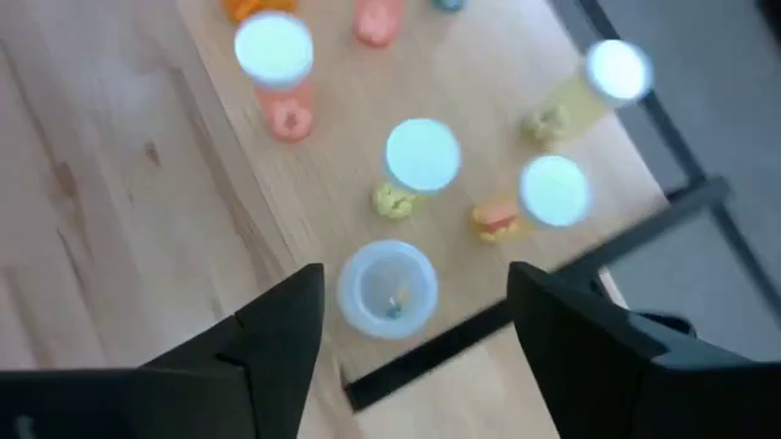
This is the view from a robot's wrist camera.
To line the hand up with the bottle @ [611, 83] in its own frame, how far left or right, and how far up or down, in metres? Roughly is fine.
The alignment correction needed for the bottle @ [611, 83] in the gripper frame is 0.08 m to the right and 0.05 m up.
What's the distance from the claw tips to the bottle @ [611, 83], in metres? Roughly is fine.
Something like 0.12 m.
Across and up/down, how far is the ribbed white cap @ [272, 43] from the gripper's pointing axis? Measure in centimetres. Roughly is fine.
The gripper should go 5 cm to the left and 6 cm up.
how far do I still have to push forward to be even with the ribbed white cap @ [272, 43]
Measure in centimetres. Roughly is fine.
I'd say 5 cm.
